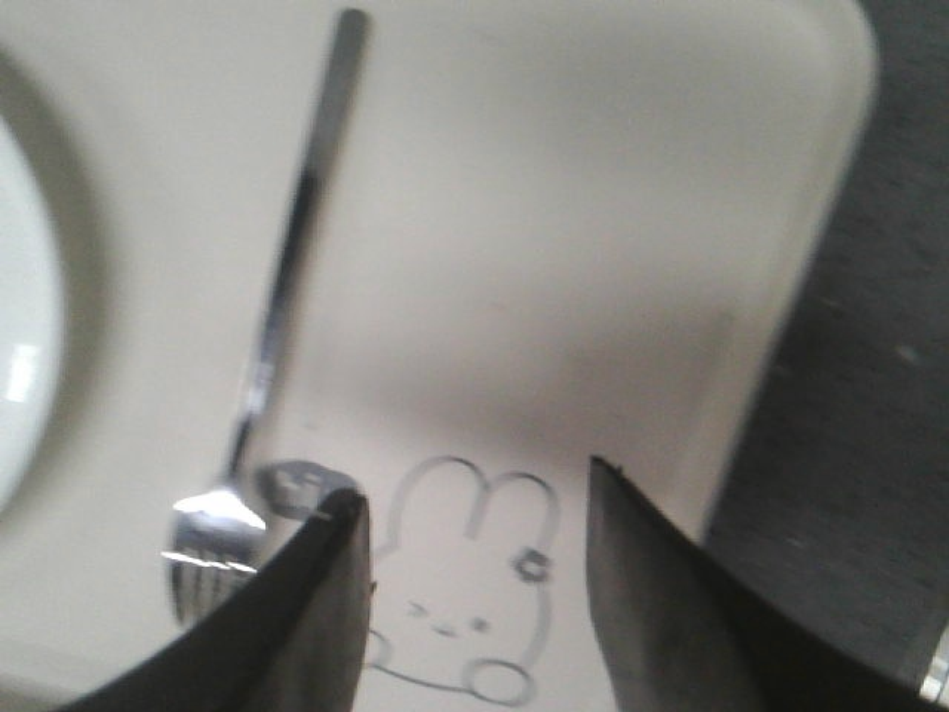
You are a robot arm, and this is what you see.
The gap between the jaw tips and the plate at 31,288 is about 5.8 inches.
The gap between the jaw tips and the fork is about 4.8 inches.
